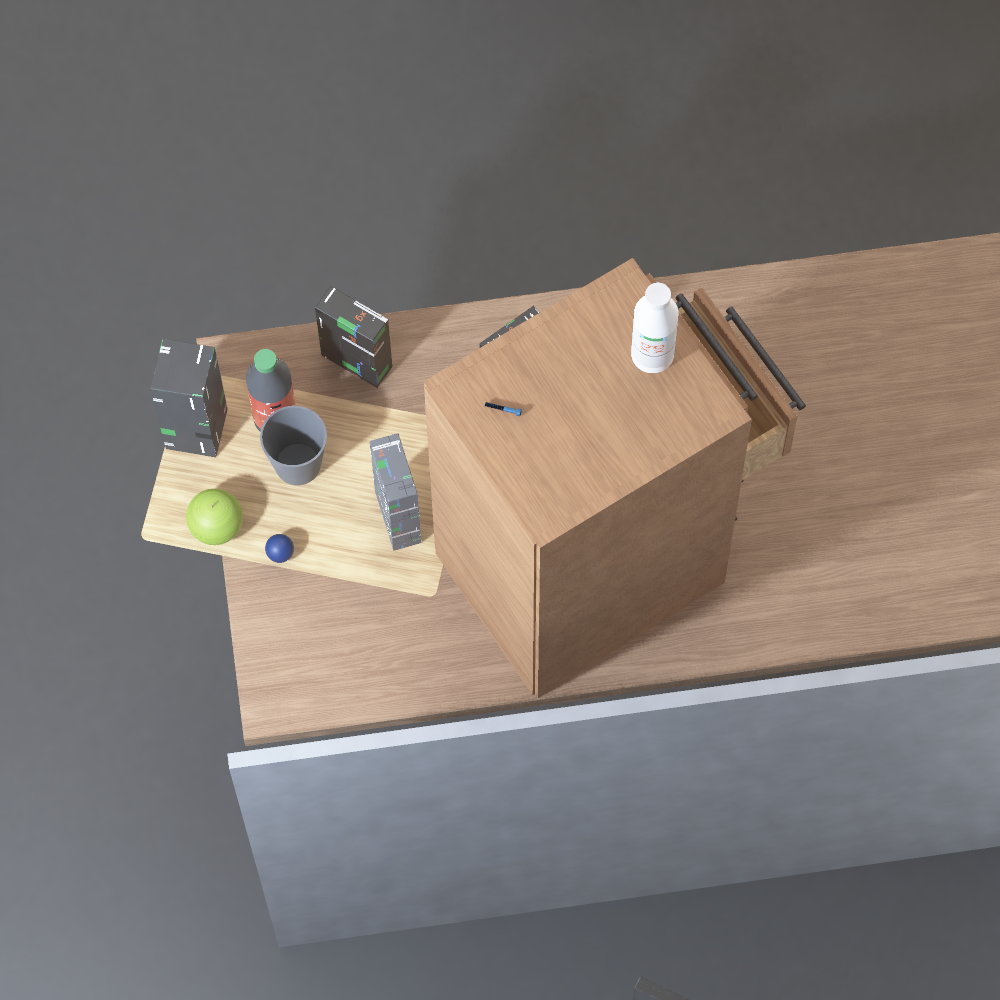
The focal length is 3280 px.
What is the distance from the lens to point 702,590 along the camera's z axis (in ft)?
14.626

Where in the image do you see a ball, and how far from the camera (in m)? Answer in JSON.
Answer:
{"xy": [279, 548], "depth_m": 4.471}

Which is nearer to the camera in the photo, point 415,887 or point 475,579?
point 475,579

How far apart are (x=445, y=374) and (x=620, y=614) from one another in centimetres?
50.7

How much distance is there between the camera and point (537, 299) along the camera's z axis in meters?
4.650

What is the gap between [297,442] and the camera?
456.2cm

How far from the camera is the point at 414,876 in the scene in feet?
15.329

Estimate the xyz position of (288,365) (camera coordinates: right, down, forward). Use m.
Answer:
(-0.297, -0.189, 4.615)

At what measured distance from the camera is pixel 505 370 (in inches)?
157.13

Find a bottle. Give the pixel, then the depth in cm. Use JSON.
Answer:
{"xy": [268, 386], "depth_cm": 443.3}

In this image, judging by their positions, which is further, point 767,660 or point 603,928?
point 603,928

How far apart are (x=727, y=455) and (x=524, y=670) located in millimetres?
520

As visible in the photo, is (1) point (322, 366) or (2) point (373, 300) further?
(2) point (373, 300)

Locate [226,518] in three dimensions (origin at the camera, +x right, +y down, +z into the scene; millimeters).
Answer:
(-371, 25, 4459)

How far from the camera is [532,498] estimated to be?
3928 millimetres

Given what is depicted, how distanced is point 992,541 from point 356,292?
1289mm

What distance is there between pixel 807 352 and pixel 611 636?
0.533m

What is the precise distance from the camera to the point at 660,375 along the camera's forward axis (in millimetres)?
3987

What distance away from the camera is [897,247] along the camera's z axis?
467.7 cm
